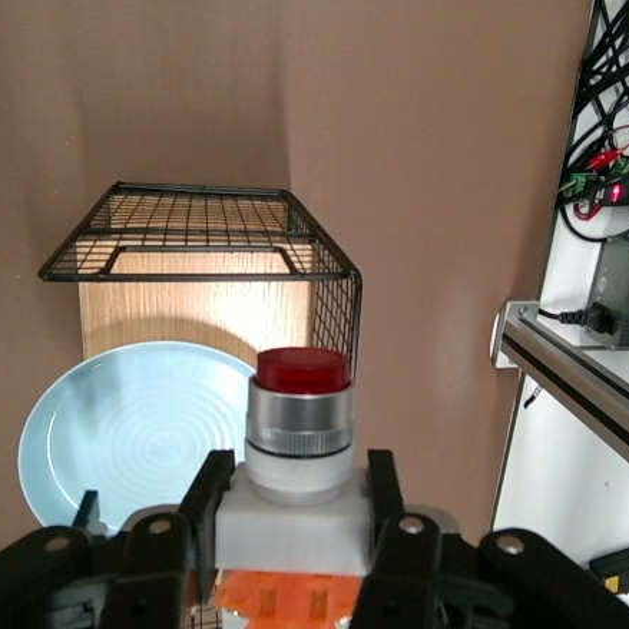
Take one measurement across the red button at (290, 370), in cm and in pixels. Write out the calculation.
Physical size ≈ 2.3 cm
Endpoints: (257, 370), (348, 370)
Size in pixels = 348 - 257 = 91 px
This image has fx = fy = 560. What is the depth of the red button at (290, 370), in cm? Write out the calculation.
Distance from the camera = focal length × physical size / size in pixels = 560 × 2.3 / 91 = 14.2 cm
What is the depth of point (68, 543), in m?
0.108
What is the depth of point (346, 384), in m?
0.141
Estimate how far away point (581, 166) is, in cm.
57.2
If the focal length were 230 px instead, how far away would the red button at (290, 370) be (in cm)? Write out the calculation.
Distance from the camera = focal length × physical size / size in pixels = 230 × 2.3 / 91 = 5.8 cm
